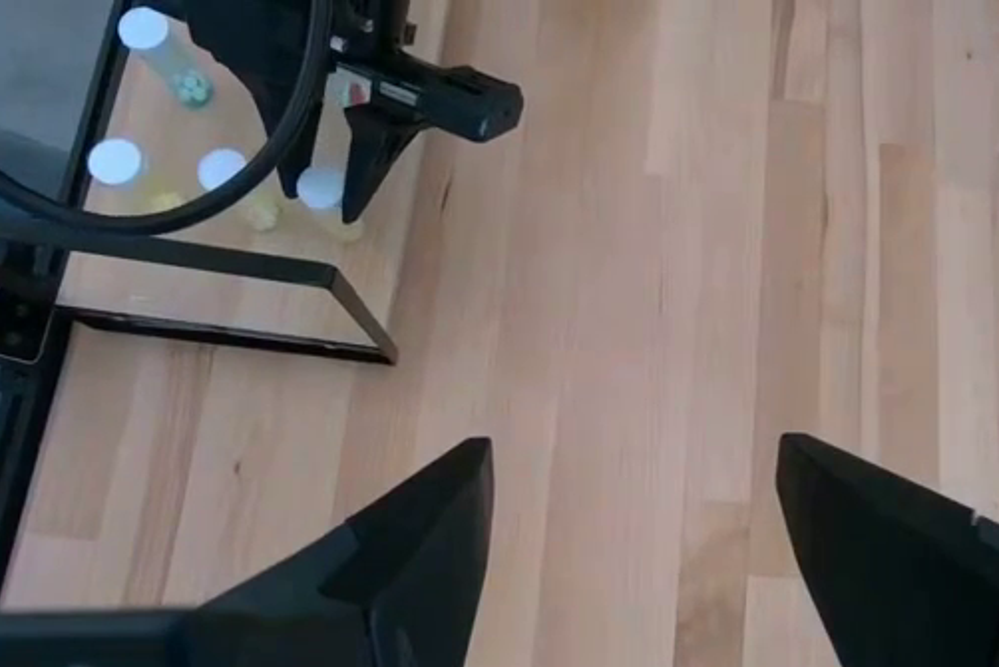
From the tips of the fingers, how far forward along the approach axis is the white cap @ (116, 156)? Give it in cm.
The forward distance from the fingertips along the gripper's pointing direction to the white cap @ (116, 156) is 26.6 centimetres.
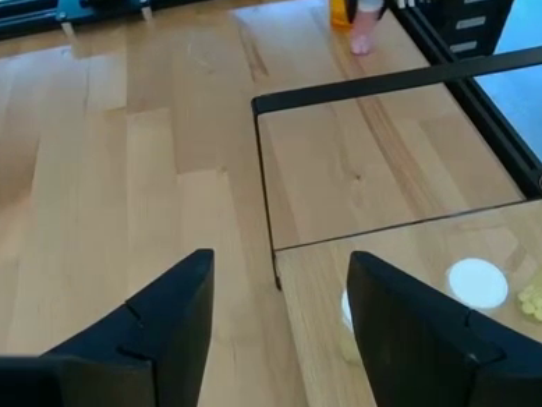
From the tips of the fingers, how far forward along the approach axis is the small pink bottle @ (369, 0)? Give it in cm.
The forward distance from the fingertips along the gripper's pointing direction to the small pink bottle @ (369, 0) is 40.2 centimetres.
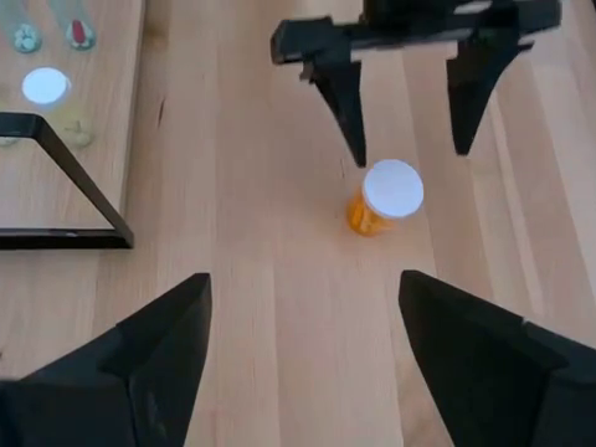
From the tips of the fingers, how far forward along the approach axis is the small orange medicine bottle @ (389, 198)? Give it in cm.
The forward distance from the fingertips along the gripper's pointing direction to the small orange medicine bottle @ (389, 198) is 18.5 centimetres.
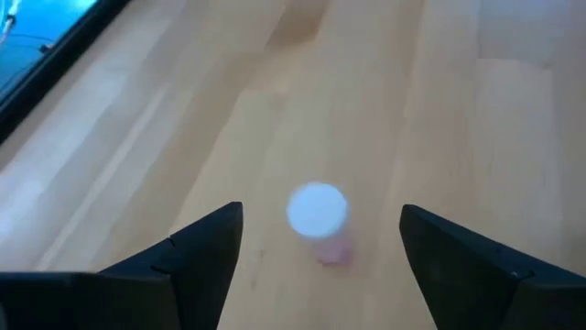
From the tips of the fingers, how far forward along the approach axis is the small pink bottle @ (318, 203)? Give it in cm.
The forward distance from the fingertips along the gripper's pointing direction to the small pink bottle @ (318, 203) is 2.3 centimetres.
